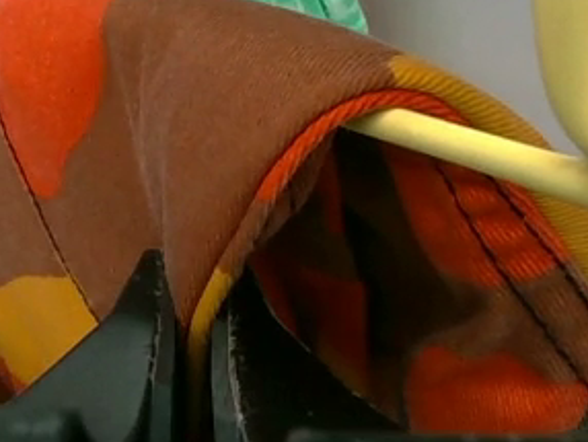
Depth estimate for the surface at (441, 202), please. The z-distance from the camera to the surface at (441, 202) is 5 inches.
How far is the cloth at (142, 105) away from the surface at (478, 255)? The estimated distance from the surface at (478, 255) to the cloth at (142, 105) is 2 inches.
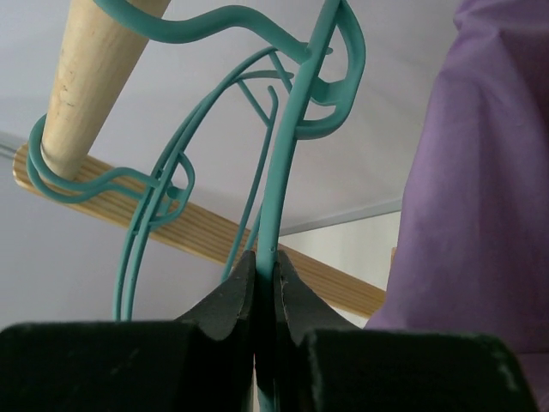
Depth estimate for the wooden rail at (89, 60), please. The z-distance from the camera to the wooden rail at (89, 60) is 5 inches.
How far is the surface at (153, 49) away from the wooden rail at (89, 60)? The estimated distance from the wooden rail at (89, 60) to the surface at (153, 49) is 14 inches.
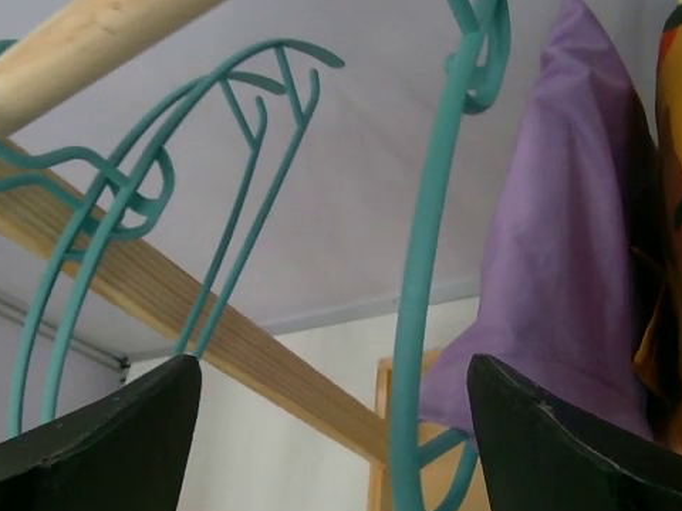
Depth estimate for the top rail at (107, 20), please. The z-distance from the camera to the top rail at (107, 20) is 8 inches.
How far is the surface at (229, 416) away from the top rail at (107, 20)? The estimated distance from the top rail at (107, 20) to the surface at (229, 416) is 29 inches.
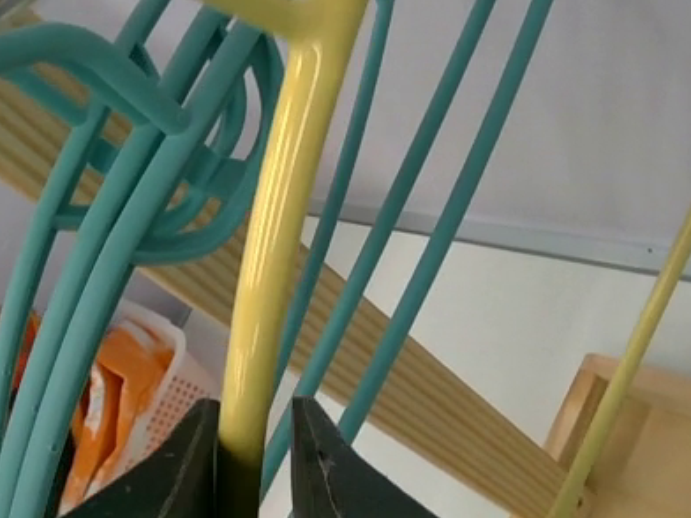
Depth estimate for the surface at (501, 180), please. The z-distance from the camera to the surface at (501, 180) is 25 inches.
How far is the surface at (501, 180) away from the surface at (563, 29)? The estimated distance from the surface at (563, 29) to the surface at (501, 180) is 9 inches.
